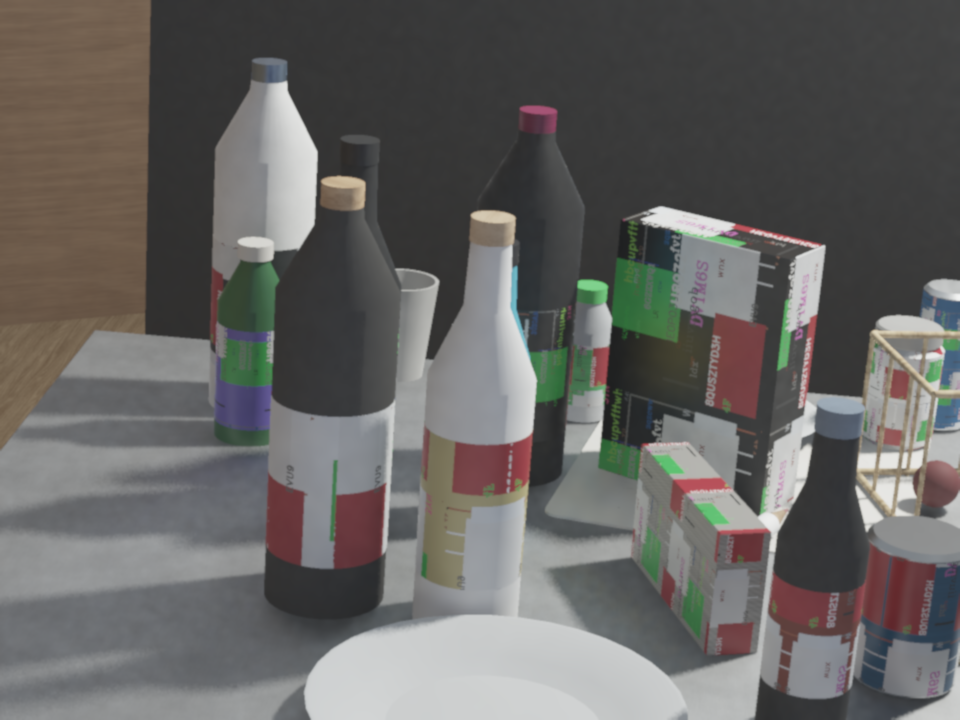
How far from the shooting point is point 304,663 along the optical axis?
1.480 meters

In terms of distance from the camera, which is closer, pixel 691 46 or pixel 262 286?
pixel 262 286

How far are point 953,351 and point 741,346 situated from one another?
1.042 ft

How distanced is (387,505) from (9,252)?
302.4 cm

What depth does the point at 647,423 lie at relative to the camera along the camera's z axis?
5.934 feet

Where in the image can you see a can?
[910, 609]

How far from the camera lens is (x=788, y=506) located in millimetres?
1798

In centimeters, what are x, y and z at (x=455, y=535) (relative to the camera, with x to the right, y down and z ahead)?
(-1.7, 12.2, 150.2)

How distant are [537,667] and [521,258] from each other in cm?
39.1

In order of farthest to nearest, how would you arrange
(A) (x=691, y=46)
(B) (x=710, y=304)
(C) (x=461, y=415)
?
(A) (x=691, y=46) > (B) (x=710, y=304) > (C) (x=461, y=415)

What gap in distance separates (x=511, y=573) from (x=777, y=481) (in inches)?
13.34

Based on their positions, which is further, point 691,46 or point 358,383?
point 691,46

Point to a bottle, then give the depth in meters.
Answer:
[332, 416], 1.495 meters

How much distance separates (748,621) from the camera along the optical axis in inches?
60.23

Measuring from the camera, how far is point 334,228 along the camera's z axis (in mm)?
1479

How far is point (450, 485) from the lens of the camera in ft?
4.896

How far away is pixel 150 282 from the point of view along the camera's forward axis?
7.827 ft

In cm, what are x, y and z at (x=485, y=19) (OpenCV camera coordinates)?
(0.6, -35.7, 226.4)

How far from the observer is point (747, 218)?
2312mm
